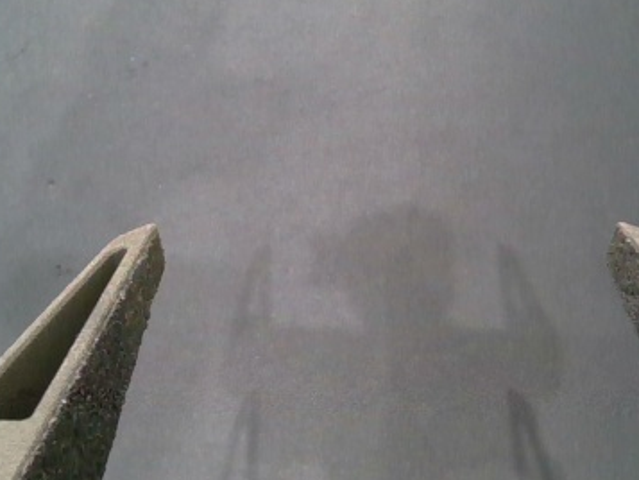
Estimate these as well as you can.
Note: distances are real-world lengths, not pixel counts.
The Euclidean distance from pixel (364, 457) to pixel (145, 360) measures 95 millimetres.
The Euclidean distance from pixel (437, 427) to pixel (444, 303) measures 49 millimetres.
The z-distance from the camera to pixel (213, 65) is 296 millimetres.
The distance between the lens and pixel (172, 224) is 259 millimetres.
